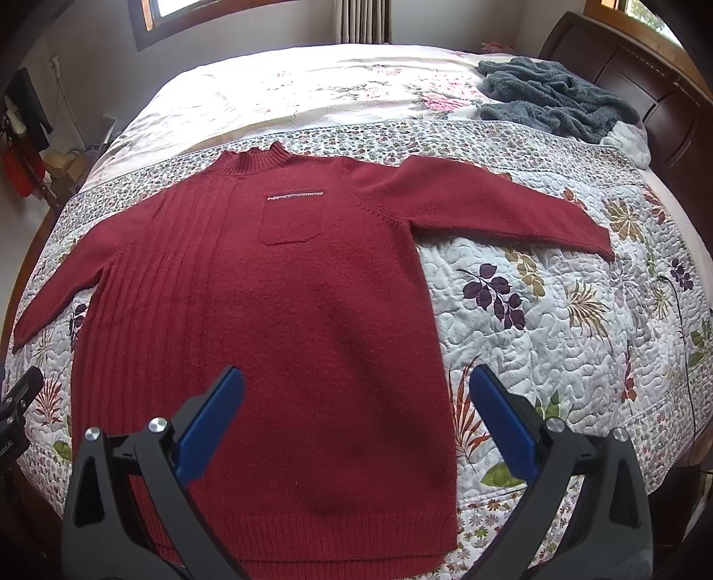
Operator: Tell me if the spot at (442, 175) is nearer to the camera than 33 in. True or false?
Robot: true
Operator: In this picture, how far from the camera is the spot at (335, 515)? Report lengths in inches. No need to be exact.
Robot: 7 in
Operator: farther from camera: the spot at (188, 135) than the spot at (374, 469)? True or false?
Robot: true
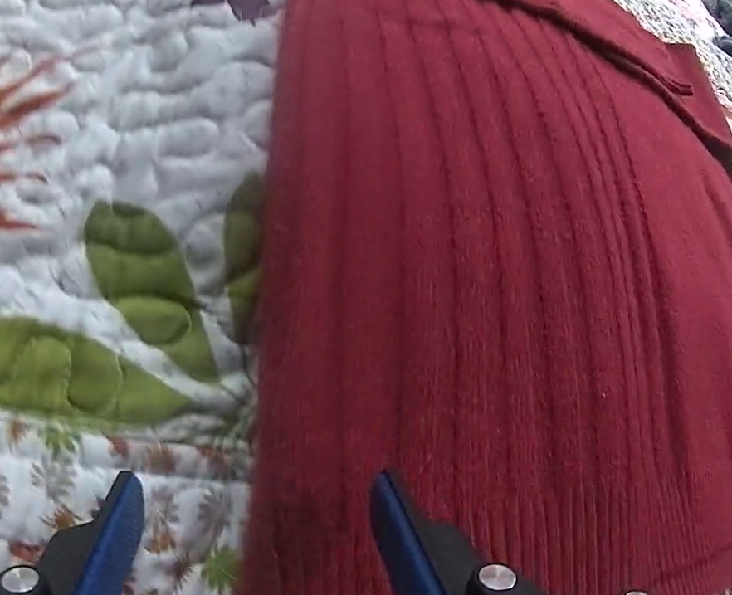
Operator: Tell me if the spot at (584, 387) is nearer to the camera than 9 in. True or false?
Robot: true
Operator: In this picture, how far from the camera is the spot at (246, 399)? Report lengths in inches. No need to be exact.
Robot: 6 in
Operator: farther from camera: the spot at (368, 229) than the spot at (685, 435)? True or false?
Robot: false
